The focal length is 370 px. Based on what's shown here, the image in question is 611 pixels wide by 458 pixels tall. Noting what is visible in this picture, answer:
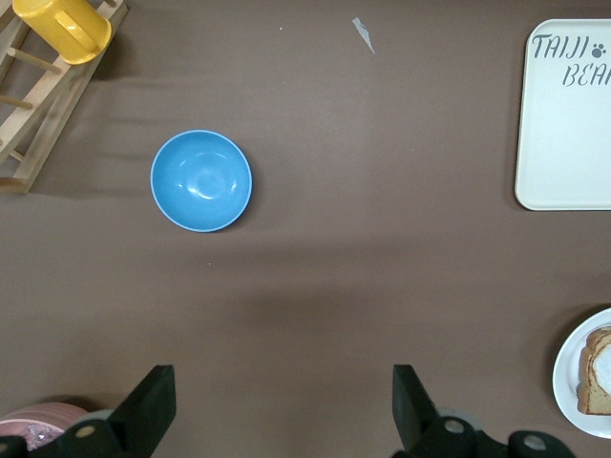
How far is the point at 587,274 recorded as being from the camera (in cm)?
57.4

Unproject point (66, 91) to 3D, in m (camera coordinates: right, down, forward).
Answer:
(-0.336, -0.197, 0.508)

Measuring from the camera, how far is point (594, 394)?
1.874 feet

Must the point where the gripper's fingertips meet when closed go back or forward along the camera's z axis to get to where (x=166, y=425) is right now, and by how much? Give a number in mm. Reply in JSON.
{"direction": "back", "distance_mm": 25}

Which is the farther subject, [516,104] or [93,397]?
[93,397]

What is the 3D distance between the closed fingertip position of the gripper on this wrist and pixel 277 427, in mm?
514

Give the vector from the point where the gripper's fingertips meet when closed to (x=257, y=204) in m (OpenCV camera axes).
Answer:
(-0.066, -0.105, 0.387)

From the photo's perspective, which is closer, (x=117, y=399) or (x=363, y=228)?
(x=363, y=228)

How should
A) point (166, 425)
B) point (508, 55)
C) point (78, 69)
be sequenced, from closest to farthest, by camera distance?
1. point (166, 425)
2. point (78, 69)
3. point (508, 55)

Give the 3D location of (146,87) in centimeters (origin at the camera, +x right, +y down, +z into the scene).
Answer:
(-23.2, -20.9, 52.6)

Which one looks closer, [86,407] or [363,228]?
[363,228]

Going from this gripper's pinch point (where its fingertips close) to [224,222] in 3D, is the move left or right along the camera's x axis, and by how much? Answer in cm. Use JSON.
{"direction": "left", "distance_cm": 10.7}

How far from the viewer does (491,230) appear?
1.842ft

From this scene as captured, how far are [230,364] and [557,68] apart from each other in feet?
2.174

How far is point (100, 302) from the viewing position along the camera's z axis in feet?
1.875

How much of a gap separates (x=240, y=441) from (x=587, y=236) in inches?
25.34

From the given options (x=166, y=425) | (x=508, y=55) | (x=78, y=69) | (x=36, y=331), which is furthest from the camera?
(x=36, y=331)

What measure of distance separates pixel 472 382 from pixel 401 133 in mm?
415

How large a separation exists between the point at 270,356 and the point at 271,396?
0.070 m

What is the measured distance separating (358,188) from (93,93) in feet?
1.335

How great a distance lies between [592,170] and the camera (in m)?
0.550

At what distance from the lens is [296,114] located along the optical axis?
0.533 m

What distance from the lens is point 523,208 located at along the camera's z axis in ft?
1.829

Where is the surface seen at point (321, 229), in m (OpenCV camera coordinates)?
(0.019, -0.006, 0.558)

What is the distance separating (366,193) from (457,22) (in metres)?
0.272

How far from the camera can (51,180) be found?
544mm

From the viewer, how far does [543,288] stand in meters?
0.577
